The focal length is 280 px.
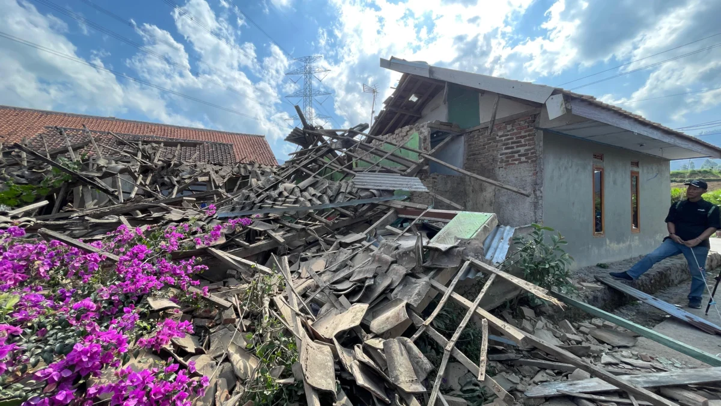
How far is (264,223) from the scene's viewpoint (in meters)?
5.01

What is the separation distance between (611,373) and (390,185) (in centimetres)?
425

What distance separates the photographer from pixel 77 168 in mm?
6148

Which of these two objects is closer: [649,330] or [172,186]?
[649,330]

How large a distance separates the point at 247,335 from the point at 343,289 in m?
1.09

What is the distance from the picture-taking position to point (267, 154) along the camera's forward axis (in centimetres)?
1972

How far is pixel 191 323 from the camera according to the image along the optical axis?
286cm

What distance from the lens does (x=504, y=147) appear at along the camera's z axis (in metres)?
6.34

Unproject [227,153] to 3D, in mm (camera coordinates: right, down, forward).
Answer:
(-6627, -2453, 14086)

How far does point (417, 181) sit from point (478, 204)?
2006mm

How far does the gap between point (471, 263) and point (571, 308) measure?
2676 millimetres

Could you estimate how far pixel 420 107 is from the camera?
9.07 m

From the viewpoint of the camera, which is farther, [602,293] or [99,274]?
[602,293]

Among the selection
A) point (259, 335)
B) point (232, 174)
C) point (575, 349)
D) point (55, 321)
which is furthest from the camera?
point (232, 174)

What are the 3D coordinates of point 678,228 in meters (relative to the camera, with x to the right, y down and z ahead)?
(6.03, 0.49, 5.36)

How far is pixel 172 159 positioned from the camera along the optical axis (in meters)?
8.23

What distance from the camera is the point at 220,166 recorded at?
10.5 m

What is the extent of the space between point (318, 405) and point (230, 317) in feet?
4.67

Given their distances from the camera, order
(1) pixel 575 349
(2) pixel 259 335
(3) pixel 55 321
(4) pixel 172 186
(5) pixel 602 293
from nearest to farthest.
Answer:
1. (3) pixel 55 321
2. (2) pixel 259 335
3. (1) pixel 575 349
4. (5) pixel 602 293
5. (4) pixel 172 186

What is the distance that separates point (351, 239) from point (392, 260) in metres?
1.66

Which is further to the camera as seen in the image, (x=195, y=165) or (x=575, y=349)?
(x=195, y=165)

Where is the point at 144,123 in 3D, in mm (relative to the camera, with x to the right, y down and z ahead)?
(-15965, -5862, 20906)

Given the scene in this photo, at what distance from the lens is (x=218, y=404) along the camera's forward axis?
208cm
